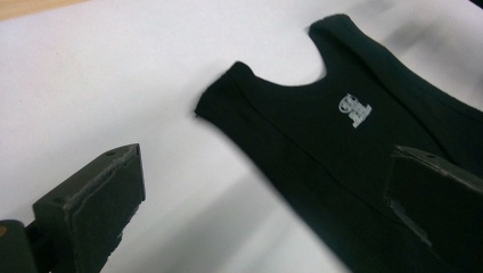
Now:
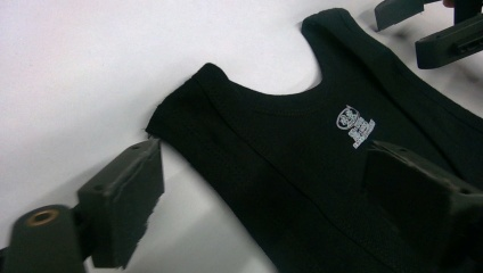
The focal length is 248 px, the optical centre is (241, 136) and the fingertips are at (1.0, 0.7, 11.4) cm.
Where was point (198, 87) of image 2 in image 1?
[231, 79]
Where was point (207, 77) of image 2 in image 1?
[238, 73]
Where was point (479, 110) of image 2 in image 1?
[461, 94]
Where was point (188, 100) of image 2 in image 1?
[224, 90]
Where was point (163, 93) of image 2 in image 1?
[204, 85]
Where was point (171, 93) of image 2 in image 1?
[211, 85]
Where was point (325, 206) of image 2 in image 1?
[330, 168]
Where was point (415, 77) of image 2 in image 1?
[407, 71]
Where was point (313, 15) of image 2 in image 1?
[319, 21]
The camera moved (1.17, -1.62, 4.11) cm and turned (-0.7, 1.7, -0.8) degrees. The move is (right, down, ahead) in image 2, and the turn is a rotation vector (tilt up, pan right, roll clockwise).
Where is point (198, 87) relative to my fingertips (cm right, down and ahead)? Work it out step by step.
Same point in image 1: (231, 79)
Lens distortion: small
Without the rotation = (231, 79) rotated by (0.7, -1.7, 0.8) degrees = (224, 76)
Shift in x = 224 - 198 = 26 px
Pixels from centre = 224 - 241 = -17 px
Depth = (focal length * move right - pixels from centre * move ahead) / shift = (248 * 1.17 - (-17) * 4.11) / 26 = (290.16 - (-69.87)) / 26 = 360.03 / 26 = 13.8 cm
Right of the camera = (x - centre x) * depth / focal length = (198 - 241) * 13.8 / 248 = -2.4 cm
Down from the camera = (y - centre y) * depth / focal length = (87 - 136) * 13.8 / 248 = -2.7 cm
From the fingertips = (right, down, depth) - fingertips = (-2.4, -2.7, 13.8) - (1.0, 0.7, 11.4) = (-3.4, -3.4, 2.4) cm
Would closing now pinch that exact spot? no
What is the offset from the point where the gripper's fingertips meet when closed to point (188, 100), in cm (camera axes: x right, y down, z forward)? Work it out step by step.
Same point in image 1: (224, 90)
Lens distortion: small
Without the rotation = (224, 90) rotated by (0.7, -1.7, 0.8) degrees = (217, 86)
Shift in x = 217 - 188 = 29 px
Pixels from centre = 217 - 241 = -24 px
Depth = (focal length * move right - pixels from centre * move ahead) / shift = (248 * 1.17 - (-24) * 4.11) / 29 = (290.16 - (-98.64)) / 29 = 388.8 / 29 = 13.4 cm
Right of the camera = (x - centre x) * depth / focal length = (188 - 241) * 13.4 / 248 = -2.9 cm
Down from the camera = (y - centre y) * depth / focal length = (100 - 136) * 13.4 / 248 = -1.9 cm
From the fingertips = (right, down, depth) - fingertips = (-2.9, -1.9, 13.4) - (1.0, 0.7, 11.4) = (-3.9, -2.6, 2.0) cm
Would closing now pinch that exact spot? no
